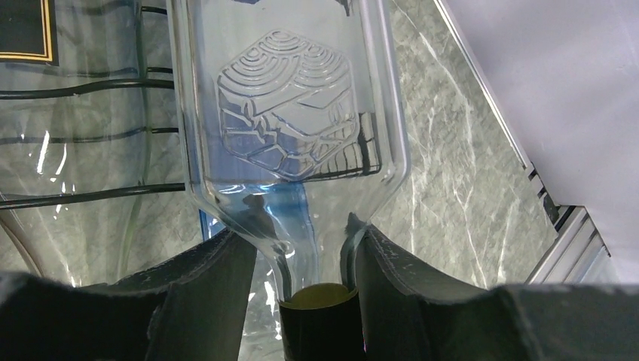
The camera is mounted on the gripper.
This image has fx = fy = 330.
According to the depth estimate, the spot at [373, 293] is 3.6 inches from the camera.
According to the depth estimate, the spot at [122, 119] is 8.7 inches from the camera.
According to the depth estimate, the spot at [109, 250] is 8.6 inches from the camera.
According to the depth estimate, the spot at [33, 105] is 8.0 inches from the camera.
